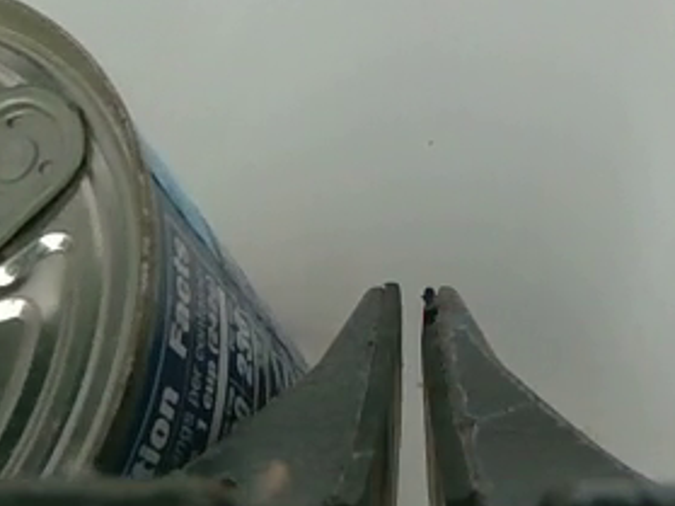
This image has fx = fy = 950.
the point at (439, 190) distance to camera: 206 millimeters
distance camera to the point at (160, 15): 245 millimeters
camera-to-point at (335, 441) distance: 88 millimeters
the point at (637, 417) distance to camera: 176 millimeters
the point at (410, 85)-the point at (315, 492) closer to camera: The point at (315, 492)
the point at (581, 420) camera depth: 178 millimeters
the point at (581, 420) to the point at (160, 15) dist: 147 millimeters
